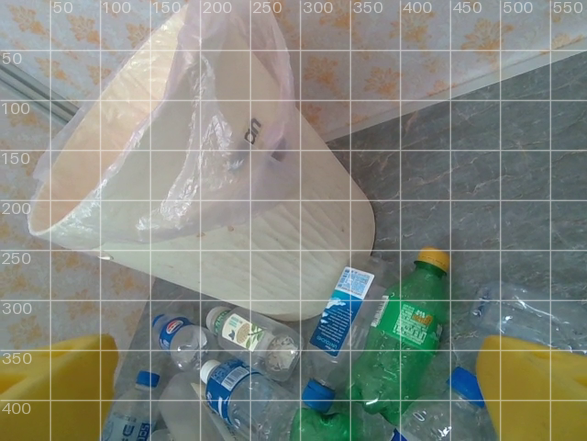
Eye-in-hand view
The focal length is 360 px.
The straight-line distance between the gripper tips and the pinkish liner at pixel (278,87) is 25 centimetres.
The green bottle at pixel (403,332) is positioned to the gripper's right.
